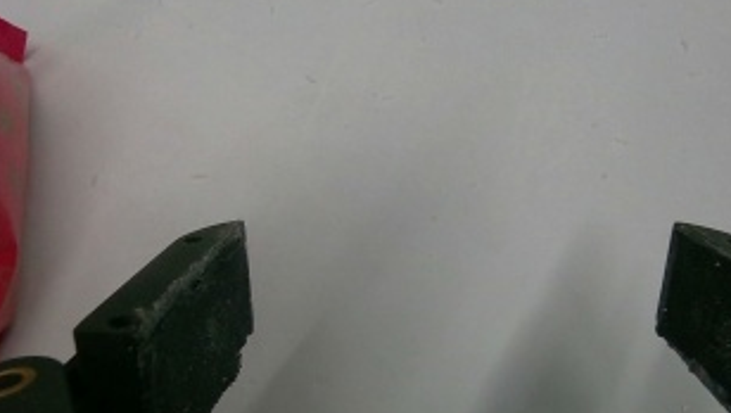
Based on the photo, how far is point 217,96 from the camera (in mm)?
169

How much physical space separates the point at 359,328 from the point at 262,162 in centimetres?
5.8

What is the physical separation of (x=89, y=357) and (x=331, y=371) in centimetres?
6.4

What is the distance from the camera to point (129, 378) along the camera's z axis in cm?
6.5

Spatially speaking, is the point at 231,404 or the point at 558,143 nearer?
the point at 231,404

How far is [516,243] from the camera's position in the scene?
135mm

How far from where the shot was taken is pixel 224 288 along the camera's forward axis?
0.09m

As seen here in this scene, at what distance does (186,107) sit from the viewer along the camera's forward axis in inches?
6.57

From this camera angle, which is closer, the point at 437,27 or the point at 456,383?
the point at 456,383

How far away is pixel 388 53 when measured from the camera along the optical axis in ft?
0.57

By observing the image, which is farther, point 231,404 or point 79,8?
point 79,8

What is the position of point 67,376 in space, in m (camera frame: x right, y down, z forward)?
(-0.036, 0.021, 0.065)

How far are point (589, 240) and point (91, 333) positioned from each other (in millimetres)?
116

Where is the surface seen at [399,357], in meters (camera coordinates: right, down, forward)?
(0.008, 0.036, 0.121)

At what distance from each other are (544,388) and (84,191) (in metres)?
0.13

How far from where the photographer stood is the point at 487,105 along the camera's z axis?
0.16 meters

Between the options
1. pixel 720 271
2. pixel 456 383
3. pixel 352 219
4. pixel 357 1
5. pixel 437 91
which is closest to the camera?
pixel 720 271

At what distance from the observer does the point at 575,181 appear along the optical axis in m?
0.14

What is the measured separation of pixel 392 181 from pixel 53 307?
0.300 ft

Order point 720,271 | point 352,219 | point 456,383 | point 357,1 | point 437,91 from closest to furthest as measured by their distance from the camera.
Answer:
point 720,271 → point 456,383 → point 352,219 → point 437,91 → point 357,1

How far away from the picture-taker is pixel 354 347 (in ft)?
0.40

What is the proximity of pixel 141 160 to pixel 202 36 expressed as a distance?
0.05 meters

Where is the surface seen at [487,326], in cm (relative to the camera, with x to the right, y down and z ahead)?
(3.0, 2.9, 12.4)
